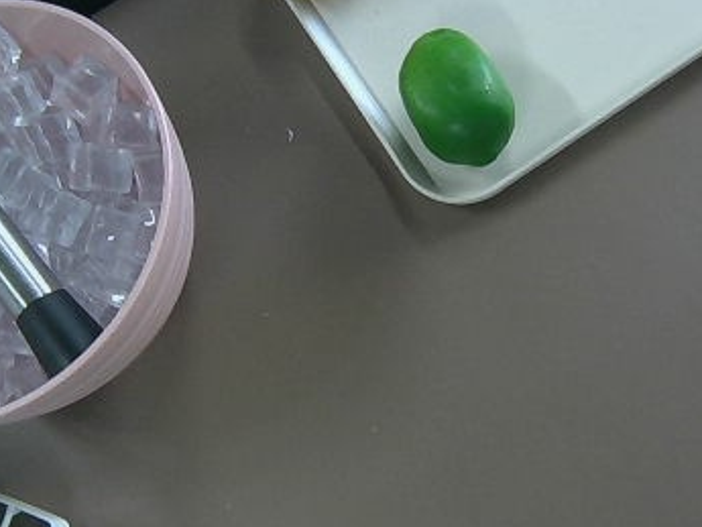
Can you tell how far the spot at <692, 279> is from the camera? No need to be exact. Reply in plain English.
The camera sees the spot at <692, 279> at a depth of 43 cm.
Hey, which is nearer the camera, the spot at <108, 410> or the spot at <5, 418>? Reply in plain English.
Weighing the spot at <108, 410> against the spot at <5, 418> for camera distance, the nearer is the spot at <5, 418>.
Tell me which of the spot at <47, 318> and the spot at <420, 216> sits nearer to the lens. Reply in plain English.
Of the two, the spot at <47, 318> and the spot at <420, 216>, the one nearest the camera is the spot at <47, 318>.
I need to know which is nearer the camera, the spot at <228, 188> or the spot at <432, 440>. Reply in plain English.
The nearer to the camera, of the spot at <228, 188> and the spot at <432, 440>, is the spot at <432, 440>.
